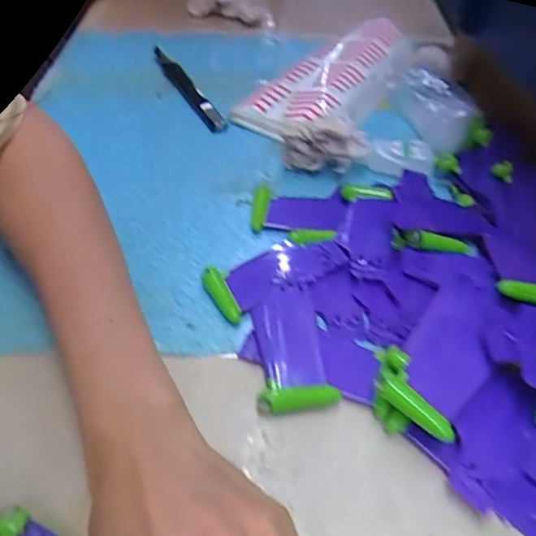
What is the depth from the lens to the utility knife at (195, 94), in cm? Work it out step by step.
Edge pixels: (153, 47), (223, 131)
Physical span parallel to the image plane ~ 10.5 cm
Span in pixels = sqrt((223 - 153)**2 + (131 - 47)**2) = 109 px
Focal length ~ 510 px
Distance from the camera = focal length * physical span / span in pixels = 510 * 10.5 / 109 = 49.1 cm
